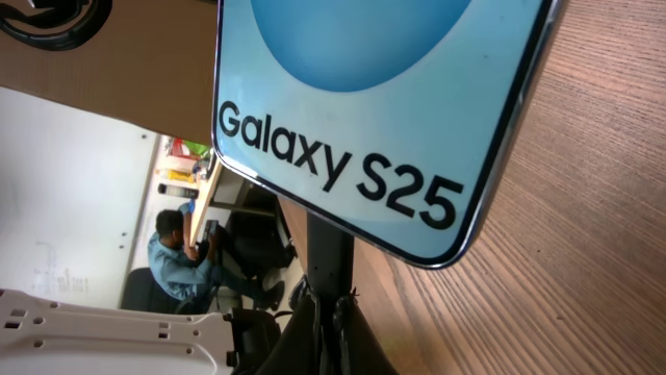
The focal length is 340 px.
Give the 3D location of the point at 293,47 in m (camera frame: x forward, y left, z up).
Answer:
(0.068, 0.007, 0.028)

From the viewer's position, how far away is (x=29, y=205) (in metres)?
2.13

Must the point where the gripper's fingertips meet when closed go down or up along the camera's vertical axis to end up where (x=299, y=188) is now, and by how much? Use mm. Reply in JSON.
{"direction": "up", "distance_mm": 35}

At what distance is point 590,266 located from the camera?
22.5cm

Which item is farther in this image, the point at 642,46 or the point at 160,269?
the point at 160,269

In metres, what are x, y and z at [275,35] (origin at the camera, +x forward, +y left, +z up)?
(0.071, 0.011, 0.032)

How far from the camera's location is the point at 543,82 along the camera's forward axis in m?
0.28

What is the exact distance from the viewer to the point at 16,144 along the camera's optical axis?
194.4cm

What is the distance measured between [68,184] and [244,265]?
1.22m

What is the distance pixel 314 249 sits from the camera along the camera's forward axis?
0.09 metres

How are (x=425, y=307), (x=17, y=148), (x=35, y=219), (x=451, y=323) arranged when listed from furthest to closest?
1. (x=35, y=219)
2. (x=17, y=148)
3. (x=425, y=307)
4. (x=451, y=323)

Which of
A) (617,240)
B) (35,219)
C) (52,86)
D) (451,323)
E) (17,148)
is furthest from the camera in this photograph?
(35,219)

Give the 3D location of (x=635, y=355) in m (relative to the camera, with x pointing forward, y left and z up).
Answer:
(0.198, -0.180, -0.100)

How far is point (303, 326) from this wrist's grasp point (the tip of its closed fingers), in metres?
0.02

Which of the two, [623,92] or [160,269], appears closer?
[623,92]

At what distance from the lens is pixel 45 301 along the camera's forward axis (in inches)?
10.68

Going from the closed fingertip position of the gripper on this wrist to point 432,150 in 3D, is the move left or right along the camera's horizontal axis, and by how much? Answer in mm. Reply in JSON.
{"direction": "right", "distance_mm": 17}

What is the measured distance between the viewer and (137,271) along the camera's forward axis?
8.258 ft

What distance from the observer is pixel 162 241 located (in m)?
2.05

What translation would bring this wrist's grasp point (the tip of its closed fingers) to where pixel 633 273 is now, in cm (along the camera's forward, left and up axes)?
(11.1, -18.7, -1.8)

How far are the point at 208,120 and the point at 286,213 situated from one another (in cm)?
27.3

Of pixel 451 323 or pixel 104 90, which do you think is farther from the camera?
pixel 104 90

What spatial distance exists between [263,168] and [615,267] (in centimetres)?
24.5

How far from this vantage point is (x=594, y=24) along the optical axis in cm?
25.2

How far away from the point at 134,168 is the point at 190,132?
1744 millimetres

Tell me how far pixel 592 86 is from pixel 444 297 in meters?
0.21

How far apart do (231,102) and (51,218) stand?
2.81m
